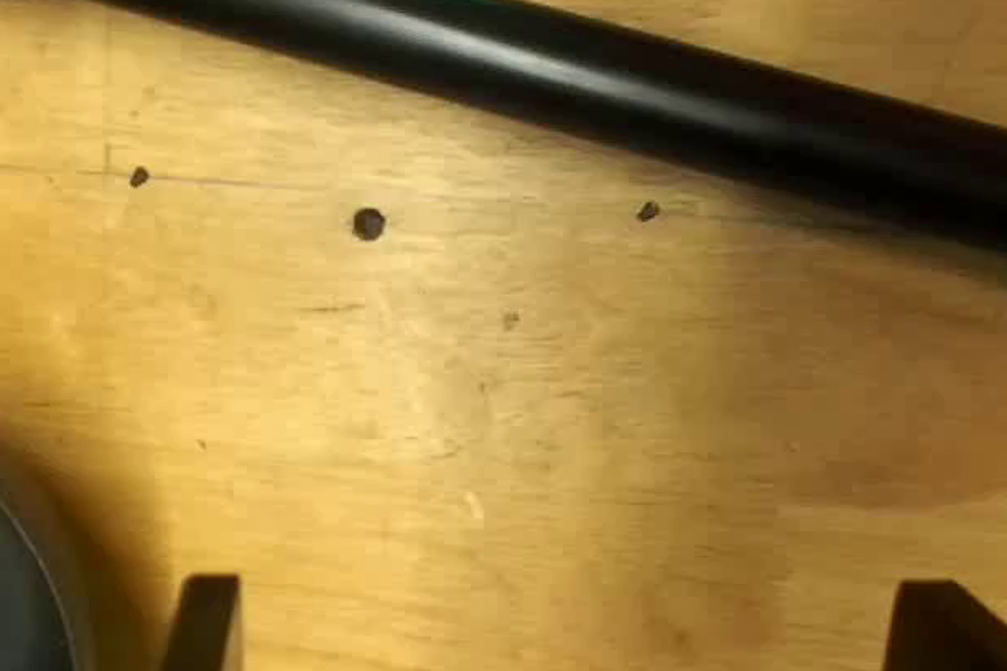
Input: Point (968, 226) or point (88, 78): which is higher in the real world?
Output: point (968, 226)
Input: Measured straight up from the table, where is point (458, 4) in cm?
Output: 2.8 centimeters
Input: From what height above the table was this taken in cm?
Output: 34.5 centimeters
